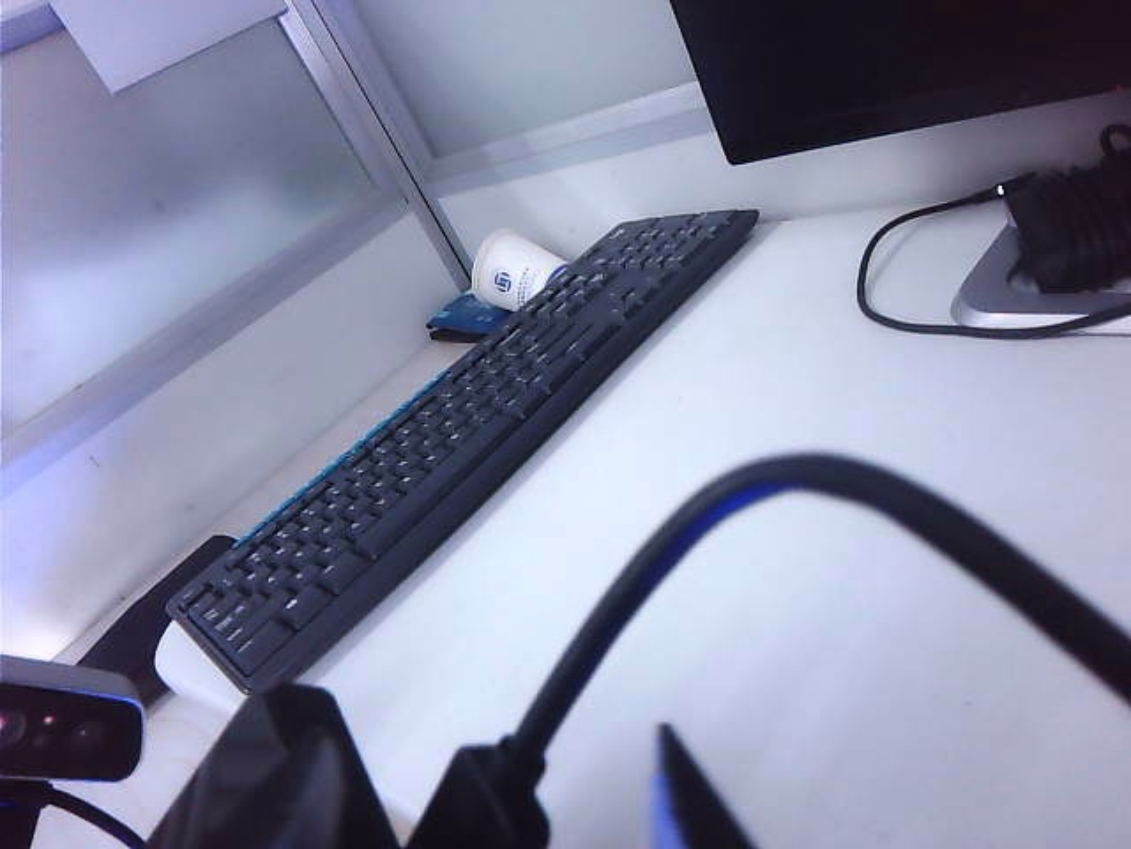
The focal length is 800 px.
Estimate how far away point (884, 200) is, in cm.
52.8
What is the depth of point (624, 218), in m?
0.699
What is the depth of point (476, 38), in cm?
69.7
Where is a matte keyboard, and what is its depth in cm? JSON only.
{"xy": [479, 427], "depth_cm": 47.5}
